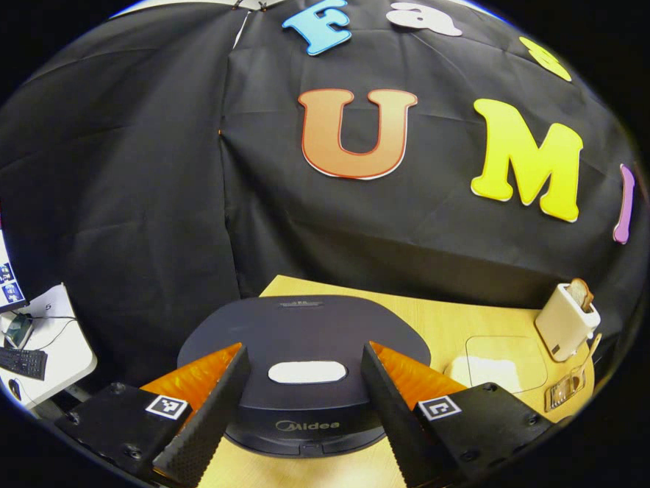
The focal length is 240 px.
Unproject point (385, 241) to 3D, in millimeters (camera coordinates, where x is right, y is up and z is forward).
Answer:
(154, 9, 576)

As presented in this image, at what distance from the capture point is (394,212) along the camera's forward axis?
1.809ft

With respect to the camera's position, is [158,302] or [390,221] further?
[158,302]

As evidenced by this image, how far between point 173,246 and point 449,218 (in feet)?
2.605

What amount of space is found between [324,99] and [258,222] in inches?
18.88

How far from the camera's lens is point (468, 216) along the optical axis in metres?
0.480

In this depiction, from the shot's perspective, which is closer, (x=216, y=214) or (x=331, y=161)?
(x=331, y=161)

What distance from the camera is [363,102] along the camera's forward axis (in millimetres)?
504

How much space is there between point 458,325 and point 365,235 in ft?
1.181

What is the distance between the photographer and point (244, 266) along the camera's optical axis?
811 millimetres

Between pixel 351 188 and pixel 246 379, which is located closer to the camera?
pixel 246 379

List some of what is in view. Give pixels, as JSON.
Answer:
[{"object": "white oblong button", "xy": [307, 372]}, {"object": "toaster", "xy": [567, 321]}, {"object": "dark rice cooker", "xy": [298, 332]}]

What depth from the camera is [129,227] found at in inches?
20.05

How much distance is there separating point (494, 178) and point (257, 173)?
2.098 feet

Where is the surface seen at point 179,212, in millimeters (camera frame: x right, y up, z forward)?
(-450, 117, 615)

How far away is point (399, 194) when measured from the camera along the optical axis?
1.761 ft

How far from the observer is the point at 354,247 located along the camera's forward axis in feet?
2.035

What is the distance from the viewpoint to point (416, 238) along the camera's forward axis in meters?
0.546
